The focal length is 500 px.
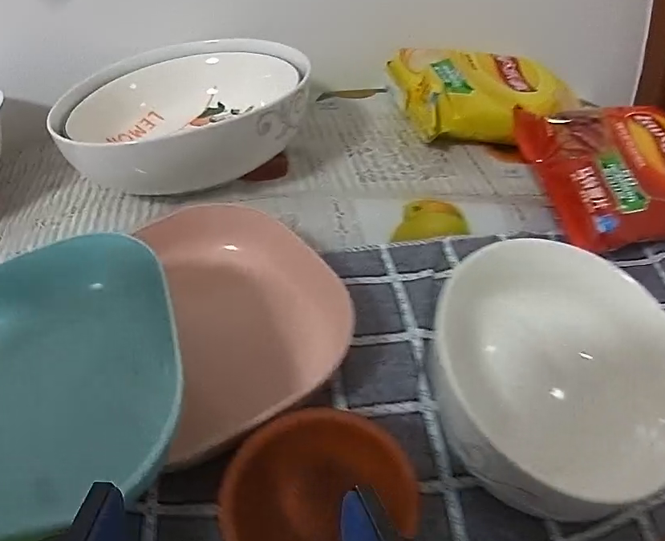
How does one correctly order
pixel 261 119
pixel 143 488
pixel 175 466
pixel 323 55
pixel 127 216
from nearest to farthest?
pixel 143 488 → pixel 175 466 → pixel 261 119 → pixel 127 216 → pixel 323 55

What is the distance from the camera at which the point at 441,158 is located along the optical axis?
0.378 m

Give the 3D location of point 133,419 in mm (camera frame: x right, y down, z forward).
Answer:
(-71, 53, 162)

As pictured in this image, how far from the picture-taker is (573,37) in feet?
1.536

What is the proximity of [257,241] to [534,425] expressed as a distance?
0.560 feet

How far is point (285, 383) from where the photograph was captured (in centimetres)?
21.7

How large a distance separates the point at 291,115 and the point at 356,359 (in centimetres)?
16.7

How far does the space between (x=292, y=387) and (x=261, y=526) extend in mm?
66

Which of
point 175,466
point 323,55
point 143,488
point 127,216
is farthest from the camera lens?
point 323,55

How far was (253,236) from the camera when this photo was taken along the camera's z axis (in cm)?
27.1

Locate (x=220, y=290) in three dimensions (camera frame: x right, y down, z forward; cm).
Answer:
(-6.0, 1.0, 26.2)

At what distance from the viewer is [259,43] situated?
394mm

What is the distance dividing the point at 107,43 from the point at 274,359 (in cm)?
35.2

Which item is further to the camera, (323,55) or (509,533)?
(323,55)

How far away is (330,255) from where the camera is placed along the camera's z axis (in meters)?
0.287

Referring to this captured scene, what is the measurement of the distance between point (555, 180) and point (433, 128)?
102 mm

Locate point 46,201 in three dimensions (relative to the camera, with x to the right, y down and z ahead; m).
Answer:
(-0.223, -0.065, 0.348)

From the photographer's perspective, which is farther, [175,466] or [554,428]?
[554,428]

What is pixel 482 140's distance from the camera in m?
0.390

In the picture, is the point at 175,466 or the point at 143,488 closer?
the point at 143,488

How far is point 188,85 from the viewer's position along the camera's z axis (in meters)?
0.409

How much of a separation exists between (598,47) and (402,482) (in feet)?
1.803

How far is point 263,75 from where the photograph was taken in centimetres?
39.0
